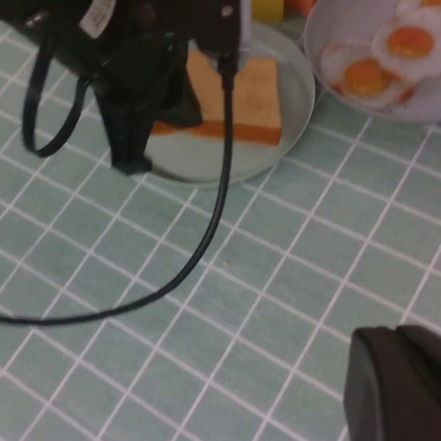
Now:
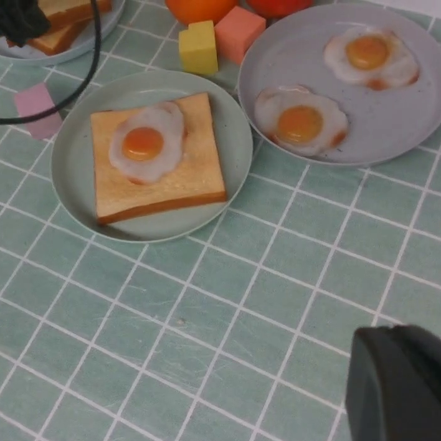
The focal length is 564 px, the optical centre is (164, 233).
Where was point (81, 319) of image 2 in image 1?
[127, 254]
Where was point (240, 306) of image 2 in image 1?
[286, 252]
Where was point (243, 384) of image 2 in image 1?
[285, 327]
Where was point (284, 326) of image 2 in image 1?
[331, 275]
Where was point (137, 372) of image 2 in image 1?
[179, 308]
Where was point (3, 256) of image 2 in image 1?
[55, 190]
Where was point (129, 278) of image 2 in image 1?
[177, 218]
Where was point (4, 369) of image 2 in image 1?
[49, 294]
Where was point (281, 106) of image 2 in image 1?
[349, 58]
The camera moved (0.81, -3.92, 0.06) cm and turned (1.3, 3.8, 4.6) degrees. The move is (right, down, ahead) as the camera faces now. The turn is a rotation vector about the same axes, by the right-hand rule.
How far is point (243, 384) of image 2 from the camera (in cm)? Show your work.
Match in image 1: (285, 327)
Lens distortion: small
With the camera's turn undone = (285, 327) rotated by (-1.3, -3.8, -4.6) degrees = (254, 331)
Parallax in y = 331 - 384 = -53 px
Pixels from centre = 331 - 233 = 98 px
Depth = (focal length * move down - pixels from centre * move ahead) / parallax = (564 * (-3.92) - 98 * 0.06) / (-53) = (-2210.88 - 5.88) / (-53) = -2216.76 / (-53) = 41.8 cm
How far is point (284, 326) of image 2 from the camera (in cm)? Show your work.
Match in image 1: (331, 275)
Lens distortion: small
With the camera's turn undone = (331, 275) rotated by (-1.3, -3.8, -4.6) degrees = (295, 275)
Parallax in y = 275 - 326 = -51 px
Pixels from centre = 275 - 233 = 42 px
Depth = (focal length * move down - pixels from centre * move ahead) / parallax = (564 * (-3.92) - 42 * 0.06) / (-51) = (-2210.88 - 2.52) / (-51) = -2213.4 / (-51) = 43.4 cm
